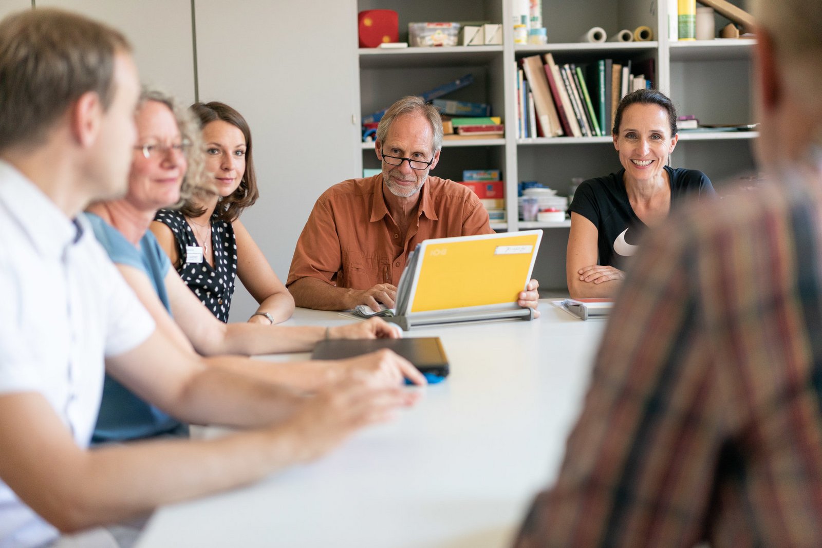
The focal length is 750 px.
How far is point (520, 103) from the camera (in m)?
3.346
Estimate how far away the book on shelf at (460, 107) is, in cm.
343.4
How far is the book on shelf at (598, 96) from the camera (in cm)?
335.0
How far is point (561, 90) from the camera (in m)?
3.336
